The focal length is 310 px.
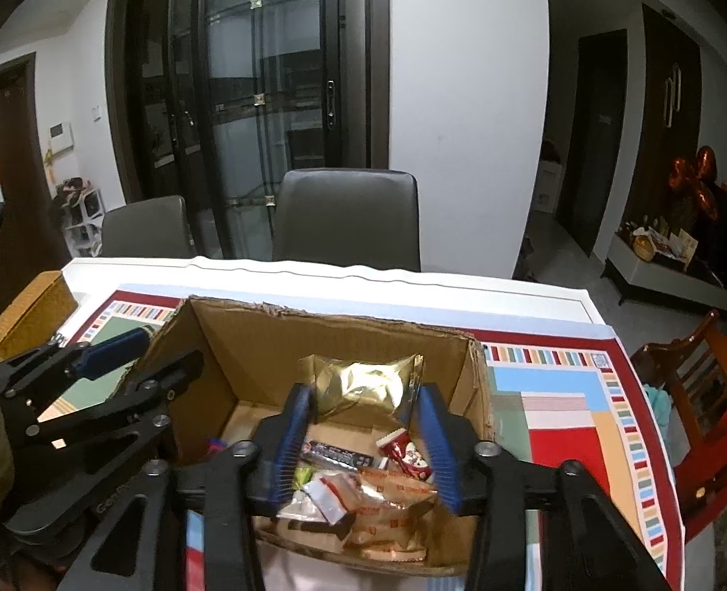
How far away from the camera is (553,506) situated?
58 mm

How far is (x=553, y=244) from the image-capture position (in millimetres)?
2309

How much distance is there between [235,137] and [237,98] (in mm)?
201

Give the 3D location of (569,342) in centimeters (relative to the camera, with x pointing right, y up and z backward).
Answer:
(31.4, -6.8, -38.9)

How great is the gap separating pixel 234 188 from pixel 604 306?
2376 millimetres

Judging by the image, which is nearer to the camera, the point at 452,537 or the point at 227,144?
the point at 452,537

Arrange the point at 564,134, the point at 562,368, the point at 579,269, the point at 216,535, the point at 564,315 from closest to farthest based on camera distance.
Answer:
the point at 216,535 → the point at 562,368 → the point at 564,315 → the point at 579,269 → the point at 564,134

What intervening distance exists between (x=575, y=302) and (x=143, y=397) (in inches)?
24.01

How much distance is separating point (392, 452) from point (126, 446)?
0.220m

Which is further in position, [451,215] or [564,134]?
[564,134]

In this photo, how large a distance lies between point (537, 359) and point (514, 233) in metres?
0.976

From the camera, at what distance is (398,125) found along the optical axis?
1021mm

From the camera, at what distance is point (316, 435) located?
283 millimetres

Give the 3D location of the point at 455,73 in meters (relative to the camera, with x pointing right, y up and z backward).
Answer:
(0.328, 0.799, -0.856)

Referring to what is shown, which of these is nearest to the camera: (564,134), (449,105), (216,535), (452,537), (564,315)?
(216,535)

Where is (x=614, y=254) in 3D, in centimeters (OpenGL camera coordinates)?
(184.6, 32.2, -169.2)

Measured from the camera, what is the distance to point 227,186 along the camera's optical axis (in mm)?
1419

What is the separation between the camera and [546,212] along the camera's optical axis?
9.430ft

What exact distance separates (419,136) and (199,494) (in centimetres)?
119.6

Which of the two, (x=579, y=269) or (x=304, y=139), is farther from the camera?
(x=579, y=269)

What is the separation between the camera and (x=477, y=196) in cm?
112.5

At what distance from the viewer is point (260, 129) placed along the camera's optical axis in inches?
47.65

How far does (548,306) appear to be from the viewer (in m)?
0.461
